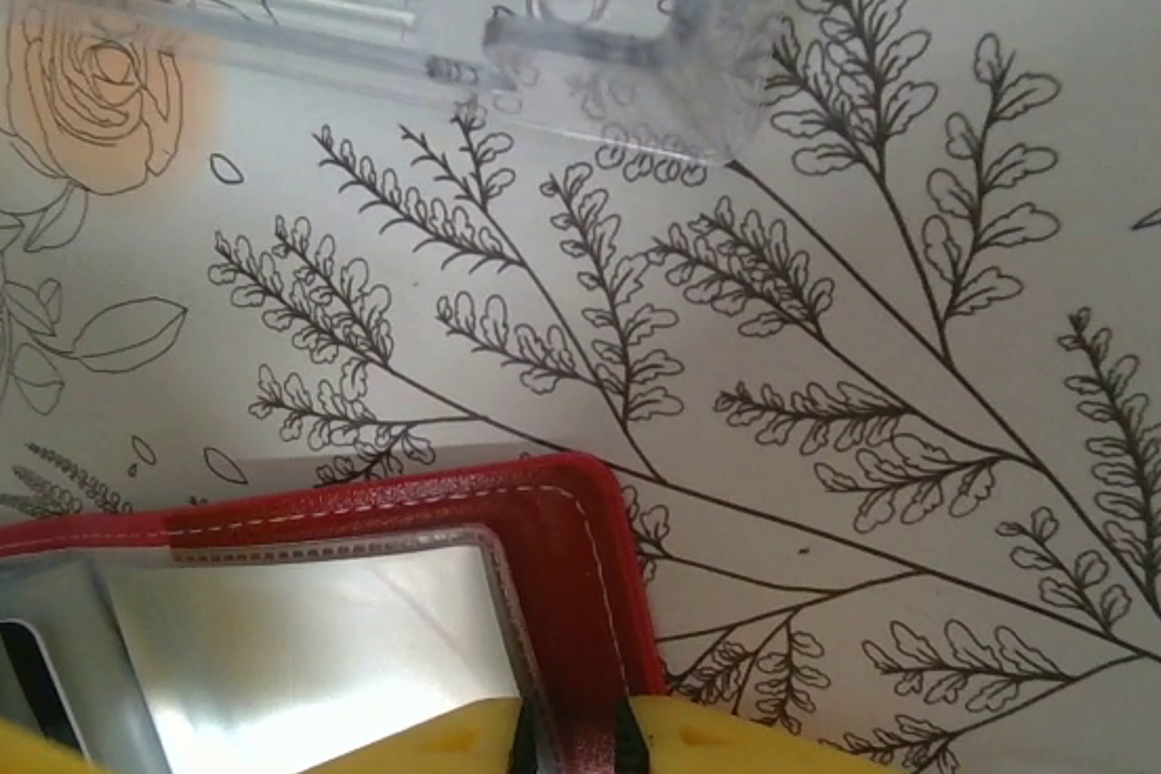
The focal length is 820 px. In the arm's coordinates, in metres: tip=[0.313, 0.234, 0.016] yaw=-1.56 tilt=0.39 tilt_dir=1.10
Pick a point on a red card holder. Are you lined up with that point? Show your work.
Red card holder: at (554, 514)
Spot straight below the gripper: (583, 723)
Offset right in the image ~ -0.003 m
Offset up in the image ~ 0.026 m
Image right, in the arm's axes = (cos(yaw), sin(yaw)) = (cos(-1.56), sin(-1.56)) = (0.011, -1.000)
Image up, in the arm's axes = (-sin(yaw), cos(yaw)) = (1.000, 0.011)
Move = offset right * image right + offset up * image up = -0.003 * (0.011, -1.000) + 0.026 * (1.000, 0.011) = (0.026, 0.003) m
Target = tip + move = (0.313, 0.234) + (0.026, 0.003) = (0.339, 0.237) m
Distance to move = sqrt(0.026**2 + 0.003**2) = 0.026 m
Lined up (within 0.02 m)? 0.026 >= 0.02, so no
